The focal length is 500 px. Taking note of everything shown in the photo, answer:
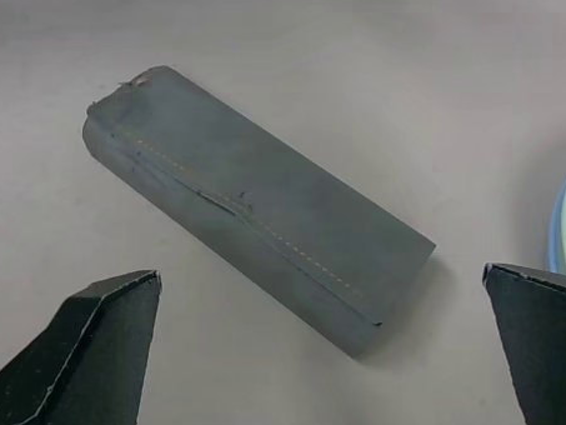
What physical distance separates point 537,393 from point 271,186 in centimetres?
10.3

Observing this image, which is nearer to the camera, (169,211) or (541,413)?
(541,413)

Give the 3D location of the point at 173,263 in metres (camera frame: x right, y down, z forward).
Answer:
(-0.038, 0.017, 0.168)

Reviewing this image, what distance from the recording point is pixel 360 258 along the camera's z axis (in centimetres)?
15.3

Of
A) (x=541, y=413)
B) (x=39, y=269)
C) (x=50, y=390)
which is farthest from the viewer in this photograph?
(x=39, y=269)

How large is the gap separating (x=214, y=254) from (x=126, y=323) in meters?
0.093

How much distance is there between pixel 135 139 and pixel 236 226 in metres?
0.047

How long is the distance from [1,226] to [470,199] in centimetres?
17.5

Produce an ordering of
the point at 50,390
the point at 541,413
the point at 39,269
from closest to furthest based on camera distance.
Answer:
the point at 50,390
the point at 541,413
the point at 39,269

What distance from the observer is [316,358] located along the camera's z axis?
157 millimetres

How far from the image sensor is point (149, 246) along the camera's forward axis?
0.170 m

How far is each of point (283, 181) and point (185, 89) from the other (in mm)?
54

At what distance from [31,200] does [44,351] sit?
0.126 m

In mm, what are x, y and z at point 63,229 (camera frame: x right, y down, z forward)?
(-76, 6, 168)

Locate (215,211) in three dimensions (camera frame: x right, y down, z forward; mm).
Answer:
(-22, 0, 157)

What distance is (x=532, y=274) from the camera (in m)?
0.087

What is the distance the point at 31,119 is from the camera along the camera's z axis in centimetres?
19.2

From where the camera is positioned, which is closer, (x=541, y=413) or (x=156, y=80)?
(x=541, y=413)

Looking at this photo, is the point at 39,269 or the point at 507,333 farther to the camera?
the point at 39,269

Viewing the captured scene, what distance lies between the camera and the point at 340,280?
0.146 meters

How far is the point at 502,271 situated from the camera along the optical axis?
9.2cm

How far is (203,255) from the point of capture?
0.561 ft

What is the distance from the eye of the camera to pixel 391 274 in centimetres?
15.1
